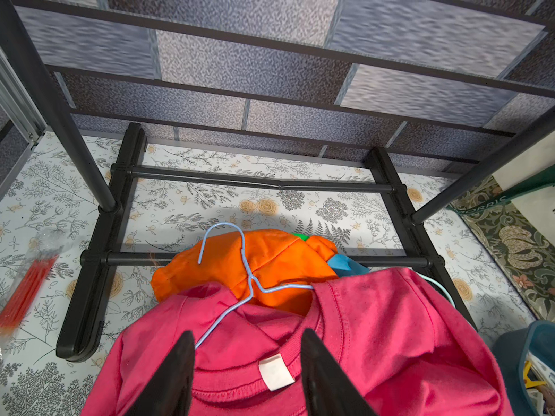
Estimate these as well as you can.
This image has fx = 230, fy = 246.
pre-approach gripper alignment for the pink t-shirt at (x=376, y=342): 13 centimetres right, 14 centimetres down
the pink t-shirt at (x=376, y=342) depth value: 24 centimetres
